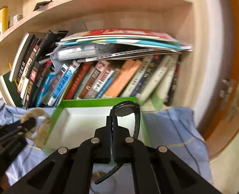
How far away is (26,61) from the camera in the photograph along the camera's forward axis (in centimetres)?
28.3

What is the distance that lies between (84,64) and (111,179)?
325 millimetres

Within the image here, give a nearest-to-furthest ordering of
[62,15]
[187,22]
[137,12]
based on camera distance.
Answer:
[187,22] < [62,15] < [137,12]

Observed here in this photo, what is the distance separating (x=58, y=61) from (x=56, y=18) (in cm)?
18.3

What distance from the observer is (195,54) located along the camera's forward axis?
22.0 cm

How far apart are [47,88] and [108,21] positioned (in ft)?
1.228

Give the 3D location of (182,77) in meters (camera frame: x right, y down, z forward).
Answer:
(0.211, -0.063, 0.303)

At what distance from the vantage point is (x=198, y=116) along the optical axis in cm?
42.7

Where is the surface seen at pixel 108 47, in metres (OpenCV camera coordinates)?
(-0.025, -0.117, 0.232)

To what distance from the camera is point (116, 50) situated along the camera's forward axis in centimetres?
25.2

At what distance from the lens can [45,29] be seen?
0.364 meters

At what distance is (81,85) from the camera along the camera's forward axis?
0.344m

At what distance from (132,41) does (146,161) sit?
0.221m

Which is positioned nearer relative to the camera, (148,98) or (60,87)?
(60,87)

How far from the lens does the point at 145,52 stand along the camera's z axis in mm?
248

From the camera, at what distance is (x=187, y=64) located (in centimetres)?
26.3

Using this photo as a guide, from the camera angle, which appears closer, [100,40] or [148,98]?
[100,40]

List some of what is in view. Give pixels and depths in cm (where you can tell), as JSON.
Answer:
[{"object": "cream watch", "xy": [39, 123]}, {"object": "black watch", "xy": [127, 112]}, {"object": "book", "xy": [95, 76], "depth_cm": 32.4}]
